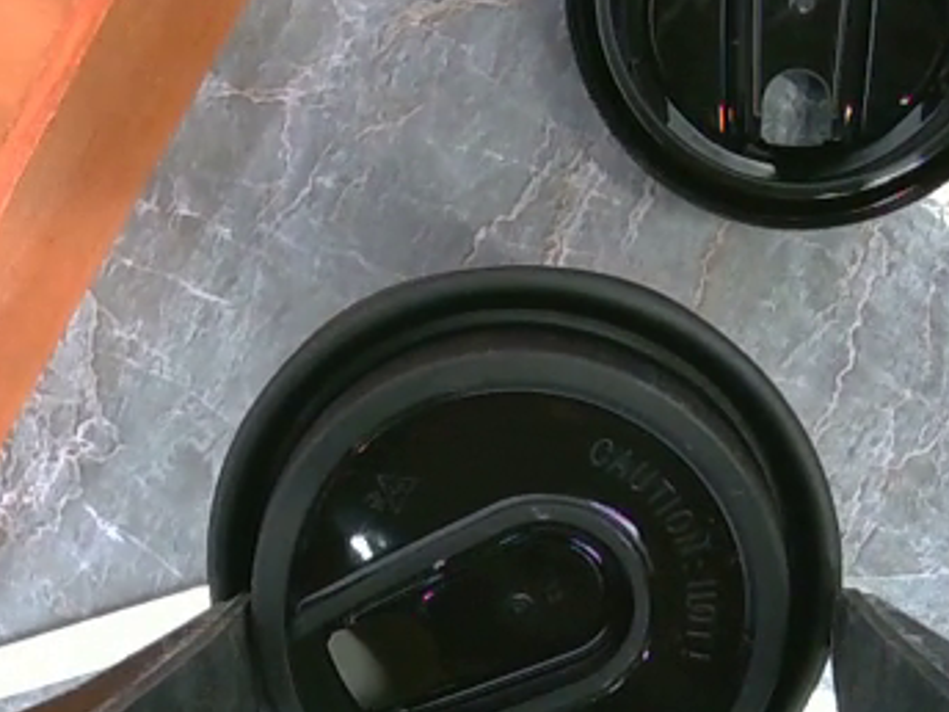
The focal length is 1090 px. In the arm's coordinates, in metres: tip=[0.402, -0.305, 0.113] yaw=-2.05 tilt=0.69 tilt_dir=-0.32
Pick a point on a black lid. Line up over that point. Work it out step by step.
Black lid: pixel (815, 4)
Spot straight below the gripper: (547, 625)
Error right in the picture ≈ 0.041 m
Error up in the picture ≈ 0.100 m
Picture right, in the arm's axes = (cos(yaw), sin(yaw)) = (cos(-2.05), sin(-2.05)) = (-0.461, -0.887)
Picture up, in the arm's axes = (-sin(yaw), cos(yaw)) = (0.887, -0.461)
Move = error right × picture right + error up × picture up = 0.041 × (-0.461, -0.887) + 0.100 × (0.887, -0.461) = (0.070, -0.082) m
Goal = tip + move = (0.402, -0.305) + (0.070, -0.082) = (0.472, -0.387) m
Distance to move = √(0.070² + (-0.082)²) = 0.108 m
Lined up before the move (within 0.02 m)? 0.108 ≥ 0.02, so no
